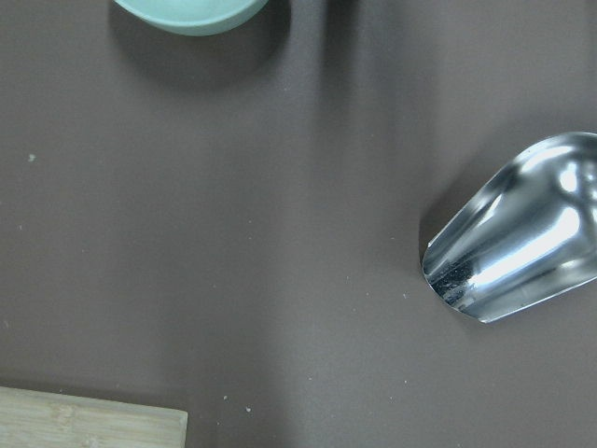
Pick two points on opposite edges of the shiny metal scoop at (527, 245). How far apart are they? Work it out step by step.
Real span: about 9.5 cm
Endpoints: (497, 173), (549, 297)
Span in the image = sqrt((549 - 497)^2 + (297 - 173)^2) = 134 px
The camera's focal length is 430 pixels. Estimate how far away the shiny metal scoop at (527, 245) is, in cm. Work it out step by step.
Distance = focal length * real span / span in the image = 430 * 9.5 / 134 = 30.5 cm
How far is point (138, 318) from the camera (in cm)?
32.1
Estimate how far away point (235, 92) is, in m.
0.32
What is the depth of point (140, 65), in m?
0.32
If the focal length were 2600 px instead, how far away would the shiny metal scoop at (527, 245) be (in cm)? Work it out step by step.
Distance = focal length * real span / span in the image = 2600 * 9.5 / 134 = 184.3 cm
